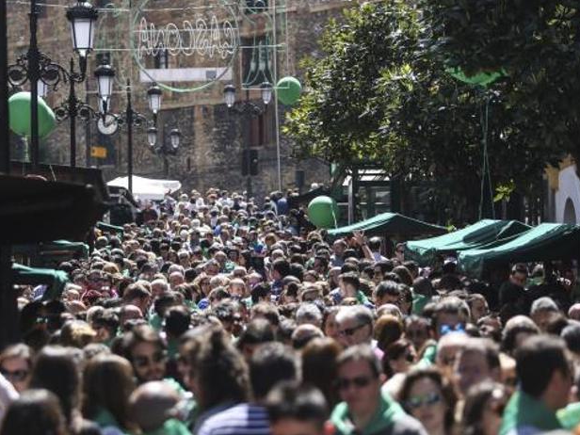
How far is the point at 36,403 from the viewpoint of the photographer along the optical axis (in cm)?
619

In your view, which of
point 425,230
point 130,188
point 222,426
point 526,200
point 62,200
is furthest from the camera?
point 130,188

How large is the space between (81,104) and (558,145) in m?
12.7

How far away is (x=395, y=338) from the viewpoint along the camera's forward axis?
10456 millimetres

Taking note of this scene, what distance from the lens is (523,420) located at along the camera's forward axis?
6714mm

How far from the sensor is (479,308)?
1305cm

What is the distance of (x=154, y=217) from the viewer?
1802 inches

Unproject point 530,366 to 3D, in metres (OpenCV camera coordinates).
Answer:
(0.93, 0.58, 6.96)

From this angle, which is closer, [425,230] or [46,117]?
[46,117]

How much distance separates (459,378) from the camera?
7637 mm

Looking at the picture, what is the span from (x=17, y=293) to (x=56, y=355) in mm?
6350

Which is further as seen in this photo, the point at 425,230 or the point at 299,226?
the point at 299,226

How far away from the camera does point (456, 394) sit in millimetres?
7727

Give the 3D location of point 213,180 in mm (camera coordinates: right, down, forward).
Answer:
(-3269, -1584, 76520)

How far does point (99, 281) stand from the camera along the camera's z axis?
751 inches

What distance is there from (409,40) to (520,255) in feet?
39.0

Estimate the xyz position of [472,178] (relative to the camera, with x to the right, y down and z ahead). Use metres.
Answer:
(2.77, -0.59, 27.33)

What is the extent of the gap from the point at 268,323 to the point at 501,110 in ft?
47.4

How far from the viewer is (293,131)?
4257cm

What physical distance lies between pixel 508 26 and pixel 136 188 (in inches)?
1618

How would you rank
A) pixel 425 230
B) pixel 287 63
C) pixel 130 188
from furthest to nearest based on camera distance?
1. pixel 287 63
2. pixel 130 188
3. pixel 425 230

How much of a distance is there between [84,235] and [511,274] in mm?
5654

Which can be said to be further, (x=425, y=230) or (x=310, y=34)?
(x=310, y=34)
